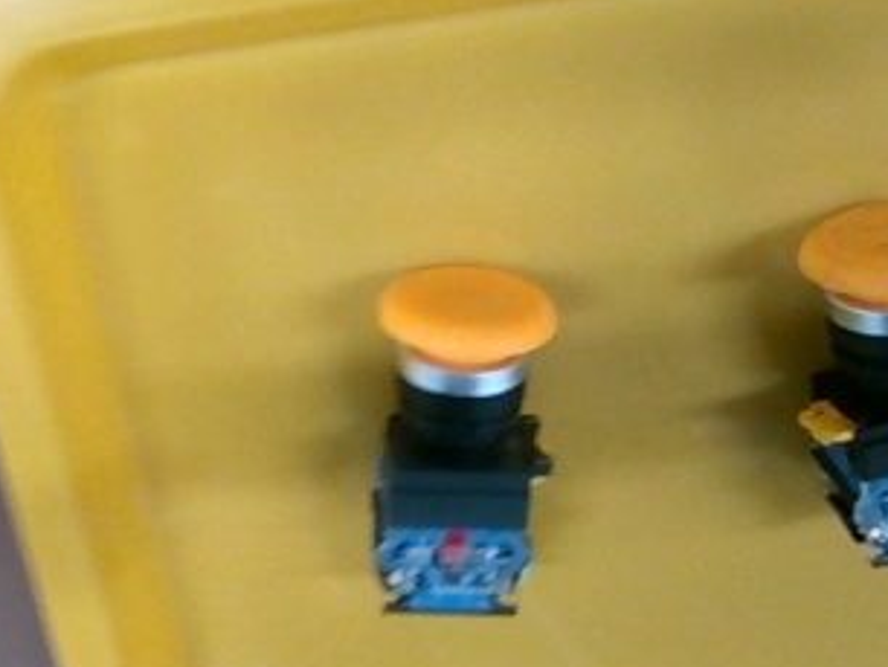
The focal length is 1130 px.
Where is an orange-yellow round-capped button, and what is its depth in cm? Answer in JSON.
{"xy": [459, 314], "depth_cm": 24.5}
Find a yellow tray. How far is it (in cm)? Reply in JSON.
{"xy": [610, 91], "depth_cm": 25.1}
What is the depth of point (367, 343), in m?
0.28
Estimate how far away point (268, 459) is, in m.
0.29
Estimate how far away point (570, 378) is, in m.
0.28
